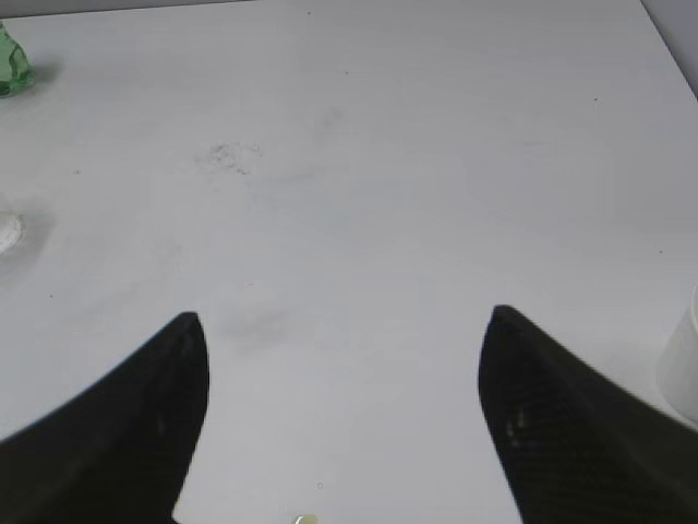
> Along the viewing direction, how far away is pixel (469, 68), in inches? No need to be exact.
The depth of pixel (469, 68) is 21 inches.
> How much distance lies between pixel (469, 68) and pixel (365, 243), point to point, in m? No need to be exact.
As the crow flies, pixel (469, 68) to pixel (365, 243) is 0.24 meters.
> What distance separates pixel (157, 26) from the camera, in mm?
The distance from the camera to pixel (157, 26) is 623 millimeters.
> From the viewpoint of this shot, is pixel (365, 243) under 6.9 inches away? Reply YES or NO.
NO
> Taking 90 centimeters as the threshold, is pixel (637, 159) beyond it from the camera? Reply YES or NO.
NO
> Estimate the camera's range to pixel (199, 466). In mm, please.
From where the picture was taken, pixel (199, 466) is about 316 millimeters away.
